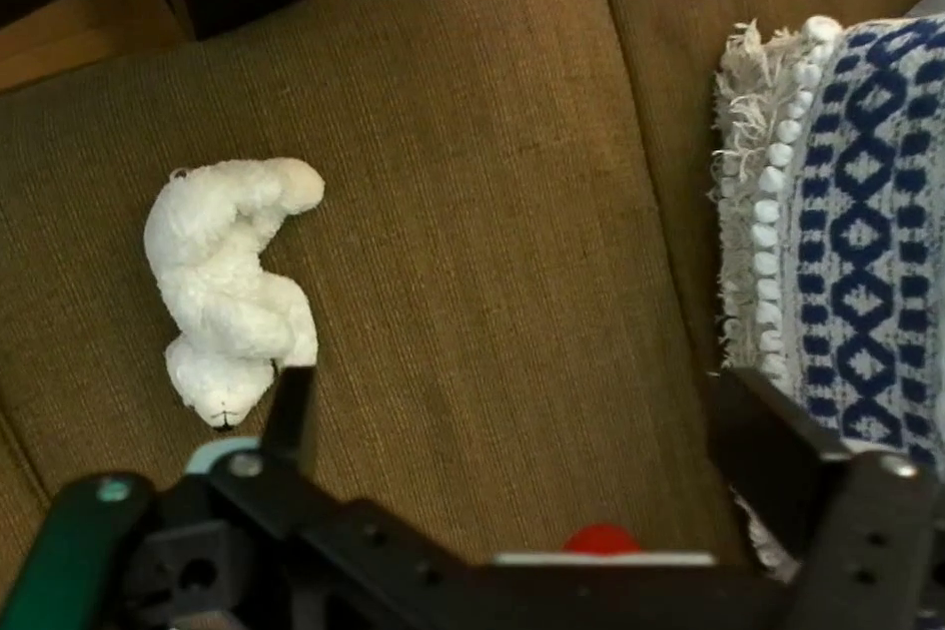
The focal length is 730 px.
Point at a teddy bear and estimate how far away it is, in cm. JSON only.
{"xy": [212, 291], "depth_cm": 48.3}
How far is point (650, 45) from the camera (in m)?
0.58
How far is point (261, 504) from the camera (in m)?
0.10
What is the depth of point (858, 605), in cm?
7.8
